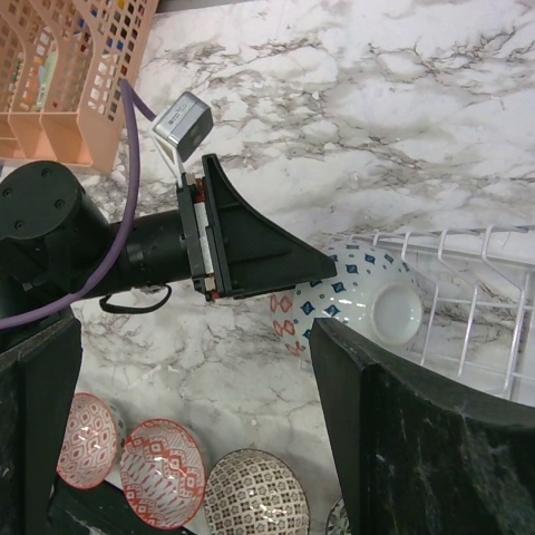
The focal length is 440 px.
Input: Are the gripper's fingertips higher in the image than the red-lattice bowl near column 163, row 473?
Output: Yes.
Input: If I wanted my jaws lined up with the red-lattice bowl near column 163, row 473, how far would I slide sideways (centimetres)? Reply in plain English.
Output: Laterally, the red-lattice bowl near column 163, row 473 lies away from the gripper tips by 5.1 cm left.
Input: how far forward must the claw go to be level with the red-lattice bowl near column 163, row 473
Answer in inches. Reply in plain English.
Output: The approach-axis offset between the TCP and the red-lattice bowl near column 163, row 473 is 2.2 in.
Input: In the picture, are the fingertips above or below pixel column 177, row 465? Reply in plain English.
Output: The fingertips appear above pixel column 177, row 465 in the picture.
